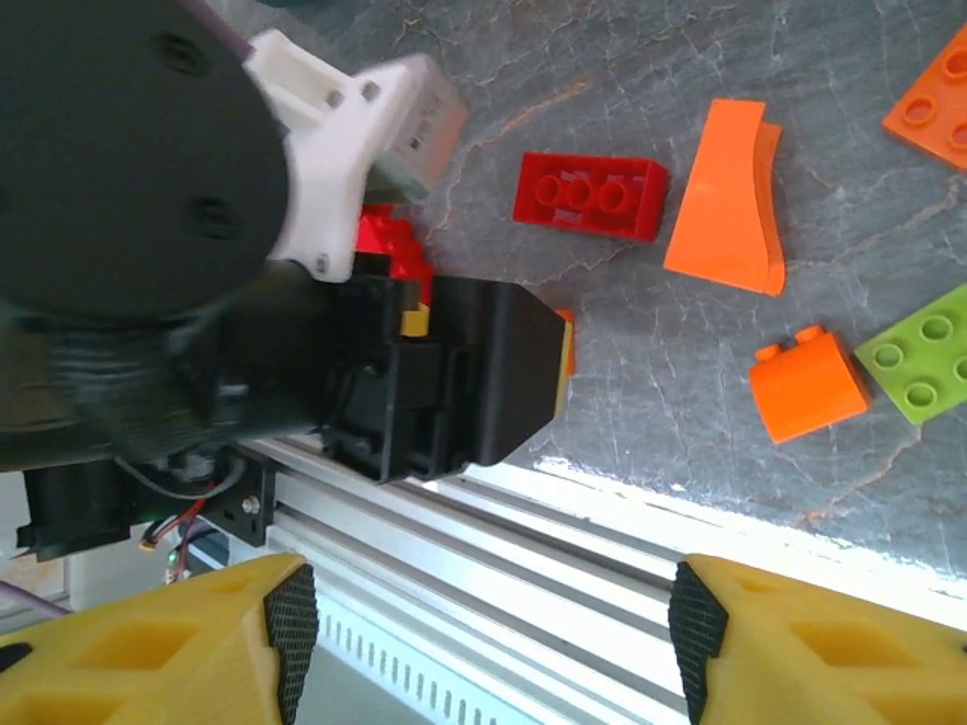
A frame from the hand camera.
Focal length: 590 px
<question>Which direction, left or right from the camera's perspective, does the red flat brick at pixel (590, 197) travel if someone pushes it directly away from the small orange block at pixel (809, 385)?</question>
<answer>left</answer>
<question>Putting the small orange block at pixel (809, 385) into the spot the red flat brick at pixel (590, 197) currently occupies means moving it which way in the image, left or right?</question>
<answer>left</answer>
